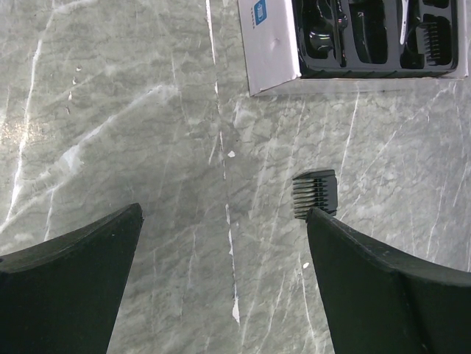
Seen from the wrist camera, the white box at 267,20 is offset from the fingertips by 3 cm to the right.
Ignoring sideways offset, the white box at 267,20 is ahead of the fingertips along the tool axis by 15 cm.
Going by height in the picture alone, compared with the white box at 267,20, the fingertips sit lower.
